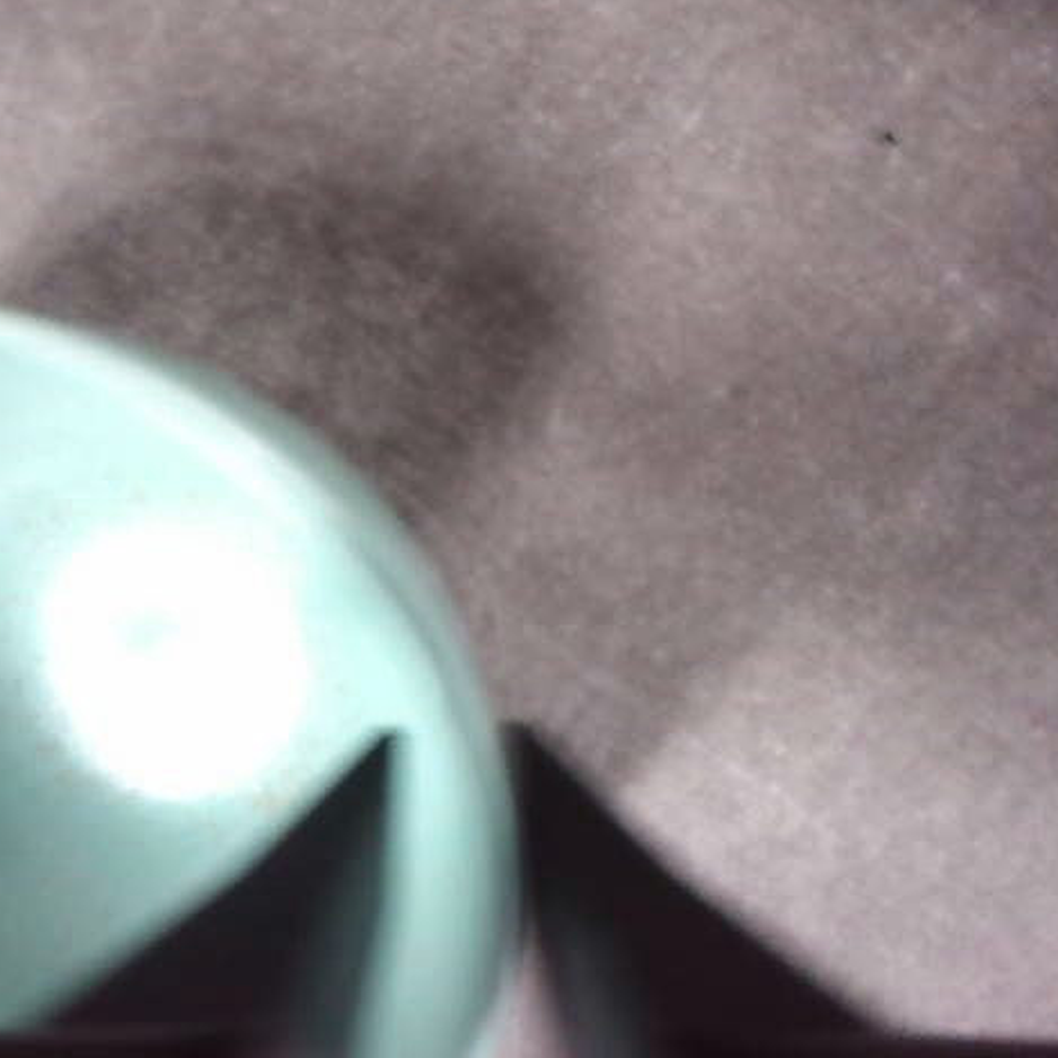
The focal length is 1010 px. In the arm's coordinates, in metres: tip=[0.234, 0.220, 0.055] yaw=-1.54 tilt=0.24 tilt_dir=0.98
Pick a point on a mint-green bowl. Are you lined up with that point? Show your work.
Mint-green bowl: pixel (64, 616)
Spot straight below the gripper: (498, 658)
Gap right in the image ≈ -0.062 m
Gap up in the image ≈ 0.007 m
Image right, in the arm's axes = (cos(yaw), sin(yaw)) = (cos(-1.54), sin(-1.54)) = (0.031, -1.000)
Image up, in the arm's axes = (-sin(yaw), cos(yaw)) = (1.000, 0.031)
Move = gap right × image right + gap up × image up = -0.062 × (0.031, -1.000) + 0.007 × (1.000, 0.031) = (0.005, 0.062) m
Target = tip + move = (0.234, 0.220) + (0.005, 0.062) = (0.239, 0.282) m
Length of the move = √(0.005² + 0.062²) = 0.062 m
Lined up (within 0.02 m)? 0.062 ≥ 0.02, so no
